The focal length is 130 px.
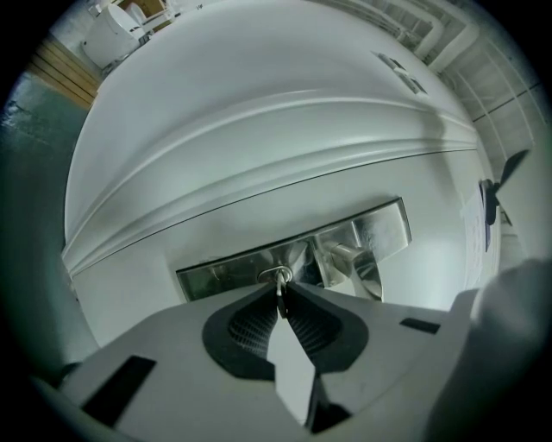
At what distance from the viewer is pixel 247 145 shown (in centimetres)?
13.6

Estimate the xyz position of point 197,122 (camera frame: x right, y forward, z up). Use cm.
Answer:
(-10.7, 13.3, 12.9)

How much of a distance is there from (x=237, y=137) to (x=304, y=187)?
0.098 m

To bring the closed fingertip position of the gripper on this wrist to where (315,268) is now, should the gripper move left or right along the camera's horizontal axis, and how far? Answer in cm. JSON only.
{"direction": "right", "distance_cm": 3.1}

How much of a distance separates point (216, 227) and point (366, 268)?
0.155 m

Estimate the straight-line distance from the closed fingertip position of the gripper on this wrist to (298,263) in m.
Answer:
0.028

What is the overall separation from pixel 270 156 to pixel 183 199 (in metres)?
0.119

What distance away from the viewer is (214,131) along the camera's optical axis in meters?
0.128

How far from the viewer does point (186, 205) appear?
0.142 metres

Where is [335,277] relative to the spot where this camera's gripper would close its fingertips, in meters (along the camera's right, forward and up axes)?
(0.056, 0.020, -0.011)

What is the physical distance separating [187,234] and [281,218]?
11.8 centimetres

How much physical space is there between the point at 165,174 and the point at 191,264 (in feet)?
0.393

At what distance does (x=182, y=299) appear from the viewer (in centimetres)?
14.0

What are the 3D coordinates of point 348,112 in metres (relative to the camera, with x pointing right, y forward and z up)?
(0.093, 0.133, 0.142)

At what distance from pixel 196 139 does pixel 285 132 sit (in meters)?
0.108

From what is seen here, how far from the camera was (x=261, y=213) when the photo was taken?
14.5cm

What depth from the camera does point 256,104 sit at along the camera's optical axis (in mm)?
128

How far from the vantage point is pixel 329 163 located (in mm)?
148

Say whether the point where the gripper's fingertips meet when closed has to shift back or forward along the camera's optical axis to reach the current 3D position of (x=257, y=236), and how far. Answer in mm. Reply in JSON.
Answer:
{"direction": "forward", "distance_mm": 34}

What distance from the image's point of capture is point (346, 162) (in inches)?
5.87

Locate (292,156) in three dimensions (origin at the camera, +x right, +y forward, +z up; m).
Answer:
(0.017, 0.143, 0.073)

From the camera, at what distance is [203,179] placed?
0.456 feet
